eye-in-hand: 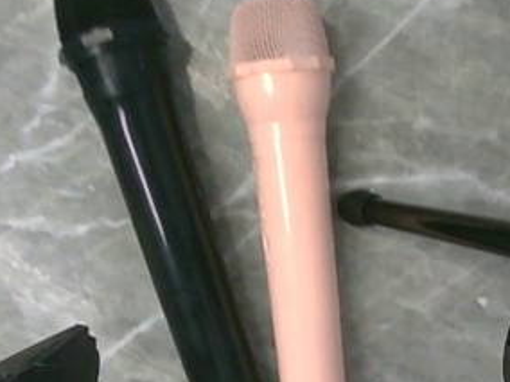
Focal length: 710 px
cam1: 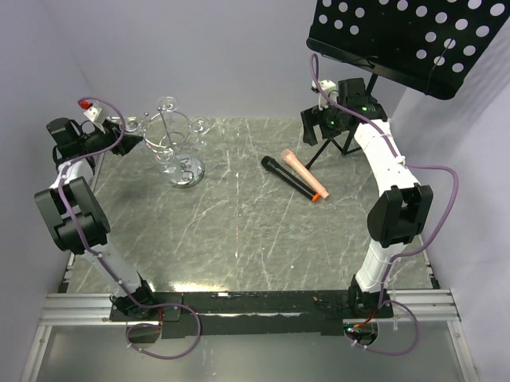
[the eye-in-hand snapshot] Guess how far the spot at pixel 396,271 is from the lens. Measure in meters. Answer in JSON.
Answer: {"estimate_m": 0.35}
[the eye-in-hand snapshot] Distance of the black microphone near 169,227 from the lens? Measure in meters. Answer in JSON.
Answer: {"estimate_m": 0.33}
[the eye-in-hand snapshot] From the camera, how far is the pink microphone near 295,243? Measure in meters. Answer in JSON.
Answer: {"estimate_m": 0.32}
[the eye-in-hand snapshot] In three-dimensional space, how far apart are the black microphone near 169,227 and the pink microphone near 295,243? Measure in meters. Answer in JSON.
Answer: {"estimate_m": 0.06}
